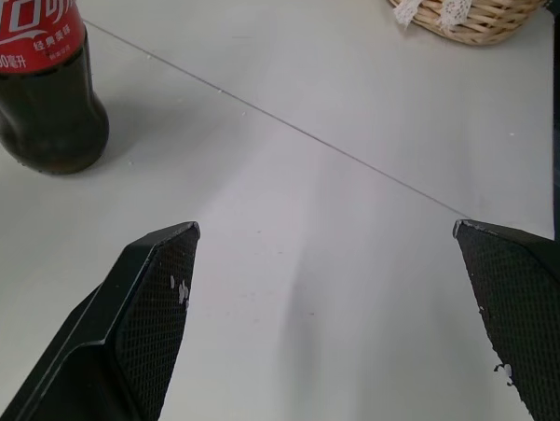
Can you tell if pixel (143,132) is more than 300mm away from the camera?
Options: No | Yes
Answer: No
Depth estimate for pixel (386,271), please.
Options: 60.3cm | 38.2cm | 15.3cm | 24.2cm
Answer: 24.2cm
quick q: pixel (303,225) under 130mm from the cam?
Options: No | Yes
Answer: No
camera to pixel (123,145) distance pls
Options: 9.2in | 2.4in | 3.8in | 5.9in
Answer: 9.2in
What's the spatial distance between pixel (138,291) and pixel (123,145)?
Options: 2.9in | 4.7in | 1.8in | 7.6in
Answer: 7.6in
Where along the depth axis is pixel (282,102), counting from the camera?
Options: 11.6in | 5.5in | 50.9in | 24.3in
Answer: 11.6in
